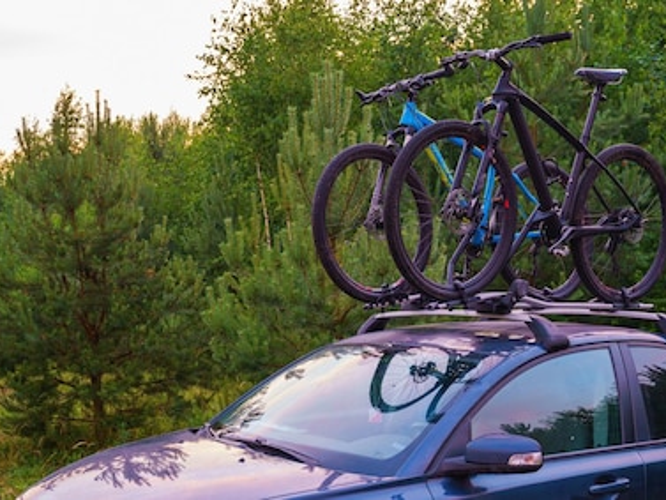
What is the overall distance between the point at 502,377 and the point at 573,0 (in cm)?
2389

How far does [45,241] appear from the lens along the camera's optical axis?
38.5 feet

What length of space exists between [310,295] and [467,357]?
5.83 m

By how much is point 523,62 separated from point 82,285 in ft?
19.7

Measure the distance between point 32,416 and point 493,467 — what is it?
931 centimetres

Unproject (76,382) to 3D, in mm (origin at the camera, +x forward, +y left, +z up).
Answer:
(12124, 2931, -1519)

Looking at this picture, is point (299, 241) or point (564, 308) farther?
point (299, 241)

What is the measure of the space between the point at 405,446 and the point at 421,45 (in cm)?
2990

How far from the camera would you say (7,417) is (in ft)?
39.4

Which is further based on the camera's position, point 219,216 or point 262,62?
point 262,62

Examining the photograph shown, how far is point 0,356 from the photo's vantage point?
39.2 ft

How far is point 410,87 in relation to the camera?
5.58 meters

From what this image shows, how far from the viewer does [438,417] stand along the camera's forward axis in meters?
3.94

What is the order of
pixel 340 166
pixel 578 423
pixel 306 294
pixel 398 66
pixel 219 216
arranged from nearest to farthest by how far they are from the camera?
1. pixel 578 423
2. pixel 340 166
3. pixel 306 294
4. pixel 219 216
5. pixel 398 66

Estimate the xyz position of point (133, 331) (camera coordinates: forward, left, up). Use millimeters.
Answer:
(12117, 2289, -933)

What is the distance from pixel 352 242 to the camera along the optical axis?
9.45 m

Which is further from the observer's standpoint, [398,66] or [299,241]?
[398,66]

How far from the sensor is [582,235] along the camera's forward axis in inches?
219

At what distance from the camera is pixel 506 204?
5.14 m

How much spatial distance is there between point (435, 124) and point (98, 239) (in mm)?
7498

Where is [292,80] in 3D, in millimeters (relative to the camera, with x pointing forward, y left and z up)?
(35326, 1364, 5721)

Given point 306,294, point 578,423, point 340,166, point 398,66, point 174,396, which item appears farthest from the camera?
point 398,66

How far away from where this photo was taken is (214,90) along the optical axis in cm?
3863
